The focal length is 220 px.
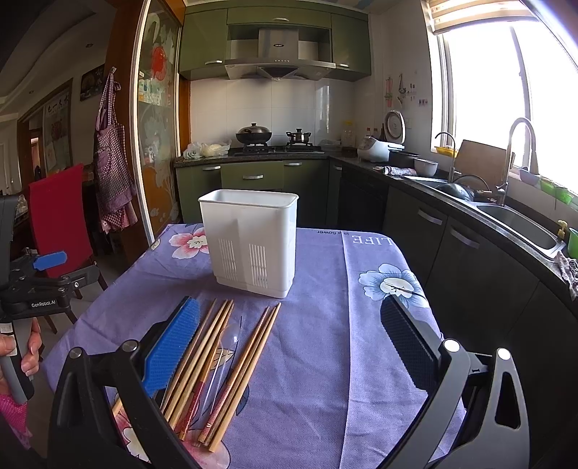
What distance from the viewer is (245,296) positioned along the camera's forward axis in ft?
1.152

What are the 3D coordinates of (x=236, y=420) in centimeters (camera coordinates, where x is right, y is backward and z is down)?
(-5.3, -16.9, 18.9)

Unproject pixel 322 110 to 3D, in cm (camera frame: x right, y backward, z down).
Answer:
(36.4, -204.6, -134.1)

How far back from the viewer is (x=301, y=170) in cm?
173.1

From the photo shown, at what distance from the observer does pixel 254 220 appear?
0.956 feet

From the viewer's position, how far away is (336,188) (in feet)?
5.385

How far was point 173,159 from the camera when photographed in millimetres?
1600

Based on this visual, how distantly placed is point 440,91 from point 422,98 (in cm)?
16.5

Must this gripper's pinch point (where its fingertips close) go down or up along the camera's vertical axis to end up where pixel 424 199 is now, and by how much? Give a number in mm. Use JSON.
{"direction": "up", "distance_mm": 182}

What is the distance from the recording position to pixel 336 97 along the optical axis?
199.6 cm

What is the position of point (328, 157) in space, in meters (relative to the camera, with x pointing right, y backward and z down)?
(0.333, -1.697, -0.652)

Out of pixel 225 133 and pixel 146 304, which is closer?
pixel 146 304

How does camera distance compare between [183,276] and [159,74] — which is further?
[159,74]

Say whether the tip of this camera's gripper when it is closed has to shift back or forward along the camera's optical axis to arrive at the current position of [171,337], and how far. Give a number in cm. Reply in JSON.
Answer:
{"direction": "back", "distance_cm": 5.0}

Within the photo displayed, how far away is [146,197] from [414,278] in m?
1.393

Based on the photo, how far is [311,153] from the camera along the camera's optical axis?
5.610ft

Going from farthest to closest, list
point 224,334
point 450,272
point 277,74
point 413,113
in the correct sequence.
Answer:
point 277,74 > point 413,113 > point 450,272 > point 224,334

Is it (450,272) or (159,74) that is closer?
(450,272)

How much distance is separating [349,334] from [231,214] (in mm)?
233

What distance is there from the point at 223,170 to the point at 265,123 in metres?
0.841

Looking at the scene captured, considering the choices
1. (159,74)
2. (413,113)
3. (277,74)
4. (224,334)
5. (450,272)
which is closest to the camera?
(224,334)

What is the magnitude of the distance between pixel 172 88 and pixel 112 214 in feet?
3.768

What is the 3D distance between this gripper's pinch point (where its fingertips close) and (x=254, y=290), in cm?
23.8

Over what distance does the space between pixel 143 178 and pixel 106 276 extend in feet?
3.469

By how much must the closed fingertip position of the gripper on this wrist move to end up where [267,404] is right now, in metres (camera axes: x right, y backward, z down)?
(-0.022, -0.060, 0.143)

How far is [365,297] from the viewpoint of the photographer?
1.135ft

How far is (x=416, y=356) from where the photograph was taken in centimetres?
6.8
